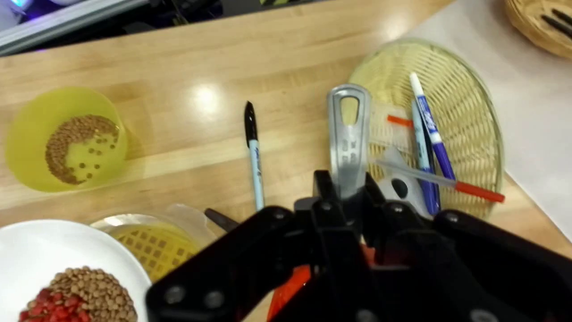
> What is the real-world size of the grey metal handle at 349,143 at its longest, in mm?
52 mm
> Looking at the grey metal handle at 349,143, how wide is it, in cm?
2 cm
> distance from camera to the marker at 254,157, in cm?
38 cm
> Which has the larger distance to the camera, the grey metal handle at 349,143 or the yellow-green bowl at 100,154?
the yellow-green bowl
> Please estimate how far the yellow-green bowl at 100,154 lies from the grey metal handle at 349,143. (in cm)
34 cm
